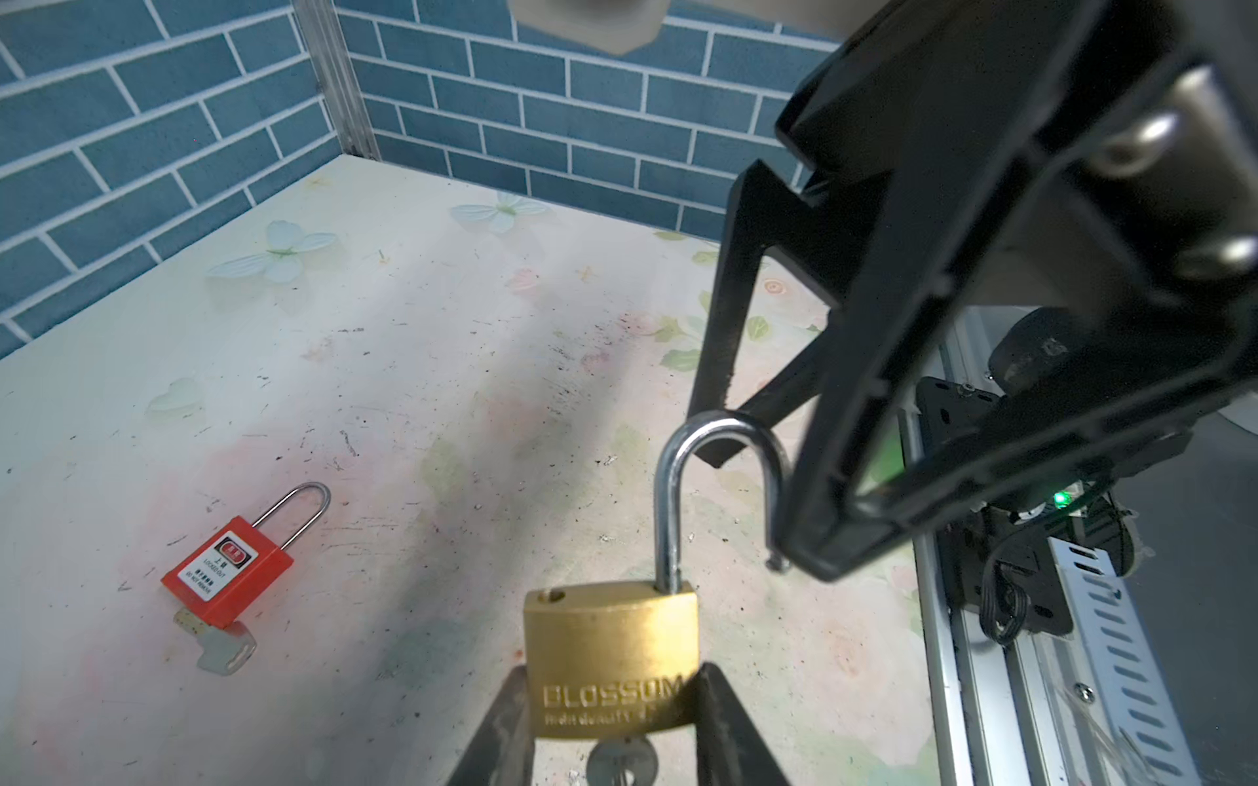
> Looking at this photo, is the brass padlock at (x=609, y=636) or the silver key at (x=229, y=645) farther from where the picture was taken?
The silver key.
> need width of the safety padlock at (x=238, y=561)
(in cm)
4.3cm.
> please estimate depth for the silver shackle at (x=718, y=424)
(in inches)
3.7in.
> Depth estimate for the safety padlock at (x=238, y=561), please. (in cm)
25.3cm.
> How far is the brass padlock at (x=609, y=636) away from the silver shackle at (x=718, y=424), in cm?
4.6cm.
